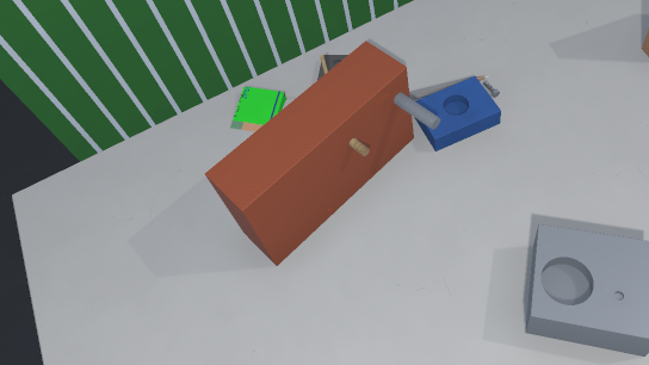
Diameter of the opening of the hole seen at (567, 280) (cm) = 4.4
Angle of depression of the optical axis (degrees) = 58
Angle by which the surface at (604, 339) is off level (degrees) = 90
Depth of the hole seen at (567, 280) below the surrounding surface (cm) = 1.6
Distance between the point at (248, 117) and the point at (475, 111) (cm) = 27.5
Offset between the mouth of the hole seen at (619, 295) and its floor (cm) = 0.4
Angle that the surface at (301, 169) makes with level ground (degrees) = 90
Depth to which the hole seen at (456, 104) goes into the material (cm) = 1.3
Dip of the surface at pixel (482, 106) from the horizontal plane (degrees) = 0
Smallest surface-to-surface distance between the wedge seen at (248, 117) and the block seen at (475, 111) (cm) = 16.2
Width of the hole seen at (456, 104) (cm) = 2.9
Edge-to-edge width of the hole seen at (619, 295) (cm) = 0.8
